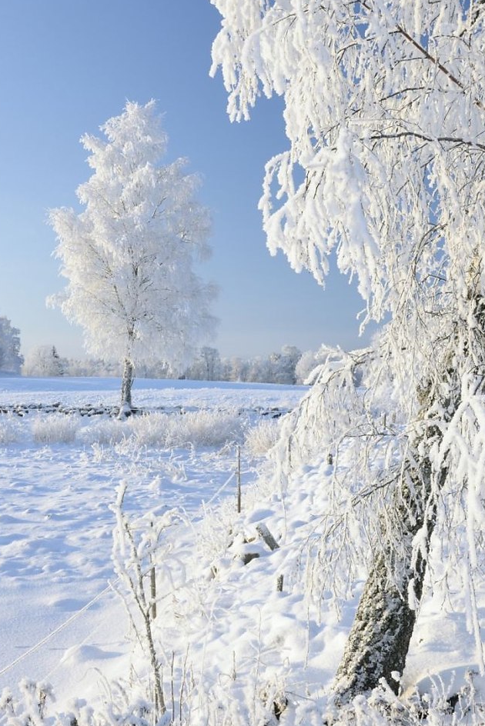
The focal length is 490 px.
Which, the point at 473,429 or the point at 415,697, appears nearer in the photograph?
the point at 473,429

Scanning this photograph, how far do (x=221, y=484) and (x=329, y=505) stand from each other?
6319 mm

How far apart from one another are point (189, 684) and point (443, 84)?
343 centimetres

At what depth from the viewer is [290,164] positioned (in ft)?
6.89

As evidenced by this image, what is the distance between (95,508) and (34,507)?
872mm

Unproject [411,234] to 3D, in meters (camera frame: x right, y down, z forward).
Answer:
(0.86, -0.65, 2.52)

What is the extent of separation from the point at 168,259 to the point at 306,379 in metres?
14.5

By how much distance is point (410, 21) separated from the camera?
234cm

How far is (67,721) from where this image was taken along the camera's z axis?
1670mm

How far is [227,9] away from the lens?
8.38 ft

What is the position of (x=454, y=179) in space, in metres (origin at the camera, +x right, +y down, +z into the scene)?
(0.97, -0.84, 2.28)

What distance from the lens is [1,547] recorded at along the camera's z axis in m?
5.59

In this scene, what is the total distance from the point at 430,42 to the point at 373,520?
2366 mm

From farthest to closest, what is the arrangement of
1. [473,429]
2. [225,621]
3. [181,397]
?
[181,397]
[225,621]
[473,429]

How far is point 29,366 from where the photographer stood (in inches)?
2240

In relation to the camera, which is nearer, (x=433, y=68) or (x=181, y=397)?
(x=433, y=68)

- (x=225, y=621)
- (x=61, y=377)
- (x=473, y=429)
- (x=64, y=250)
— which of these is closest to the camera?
(x=473, y=429)

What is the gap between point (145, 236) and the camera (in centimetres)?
1597

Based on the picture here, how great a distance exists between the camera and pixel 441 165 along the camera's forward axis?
188 centimetres

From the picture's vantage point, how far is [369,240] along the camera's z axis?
1.54m

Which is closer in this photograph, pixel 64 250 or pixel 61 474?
pixel 61 474

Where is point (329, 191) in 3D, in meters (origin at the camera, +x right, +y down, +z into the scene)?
(0.29, -0.57, 1.66)

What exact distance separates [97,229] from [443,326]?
49.2ft
